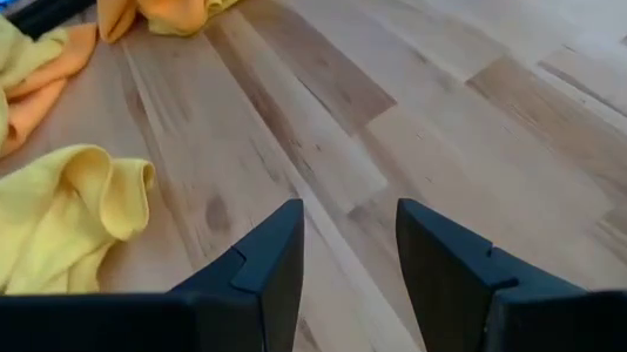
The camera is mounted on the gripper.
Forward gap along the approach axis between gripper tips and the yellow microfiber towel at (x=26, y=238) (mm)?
approximately 135mm
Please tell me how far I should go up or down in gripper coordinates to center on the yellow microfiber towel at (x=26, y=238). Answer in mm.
down: 99mm
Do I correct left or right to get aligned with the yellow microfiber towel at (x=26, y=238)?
left
